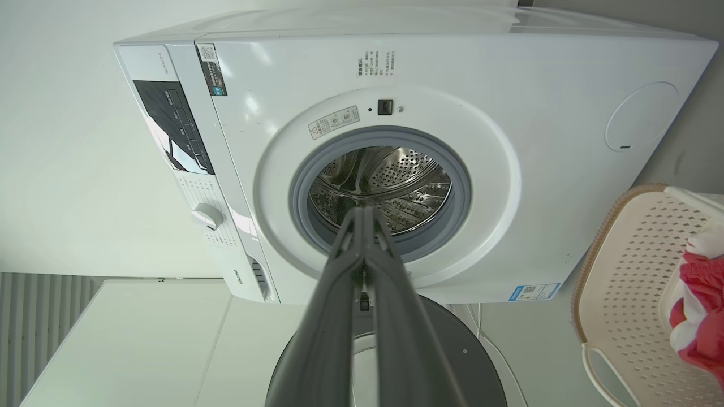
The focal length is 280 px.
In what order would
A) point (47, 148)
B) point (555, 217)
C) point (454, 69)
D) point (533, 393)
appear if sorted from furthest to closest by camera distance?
point (47, 148) → point (533, 393) → point (555, 217) → point (454, 69)

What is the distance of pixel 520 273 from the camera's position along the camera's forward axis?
64.0cm

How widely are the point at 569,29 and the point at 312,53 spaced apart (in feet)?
1.08

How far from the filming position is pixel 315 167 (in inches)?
18.58

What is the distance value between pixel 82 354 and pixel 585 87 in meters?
2.11

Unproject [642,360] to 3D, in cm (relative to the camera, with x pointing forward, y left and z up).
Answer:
(40.8, -44.1, -24.8)

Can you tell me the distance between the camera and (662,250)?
0.42 metres

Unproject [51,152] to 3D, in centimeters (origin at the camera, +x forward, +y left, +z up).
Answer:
(116.0, 133.8, 21.5)

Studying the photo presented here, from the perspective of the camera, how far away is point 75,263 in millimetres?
1658

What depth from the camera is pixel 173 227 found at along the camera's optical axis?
1.45m

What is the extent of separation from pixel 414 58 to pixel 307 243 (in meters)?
0.41

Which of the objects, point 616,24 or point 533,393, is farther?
point 533,393

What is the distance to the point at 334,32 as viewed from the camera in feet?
1.14

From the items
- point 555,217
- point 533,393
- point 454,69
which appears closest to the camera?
point 454,69

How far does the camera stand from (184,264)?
1645mm

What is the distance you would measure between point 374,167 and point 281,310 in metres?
0.96

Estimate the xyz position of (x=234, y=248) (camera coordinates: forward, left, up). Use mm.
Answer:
(604, 268, -101)

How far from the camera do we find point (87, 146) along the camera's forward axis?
1146 millimetres

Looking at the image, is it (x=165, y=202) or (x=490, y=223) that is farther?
(x=165, y=202)

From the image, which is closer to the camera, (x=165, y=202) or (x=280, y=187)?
(x=280, y=187)

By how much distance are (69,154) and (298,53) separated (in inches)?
56.47

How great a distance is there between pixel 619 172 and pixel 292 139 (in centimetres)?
55.7

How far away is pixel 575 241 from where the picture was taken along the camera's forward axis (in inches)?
22.77
